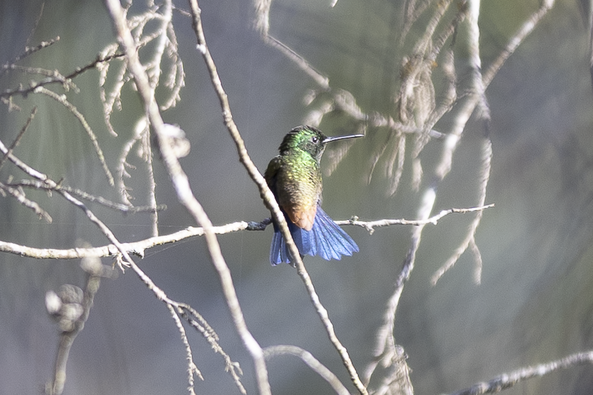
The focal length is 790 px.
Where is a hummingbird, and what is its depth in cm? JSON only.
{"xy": [304, 198], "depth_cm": 46.4}
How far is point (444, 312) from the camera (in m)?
0.44
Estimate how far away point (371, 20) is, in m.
0.45
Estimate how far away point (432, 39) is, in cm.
44.1
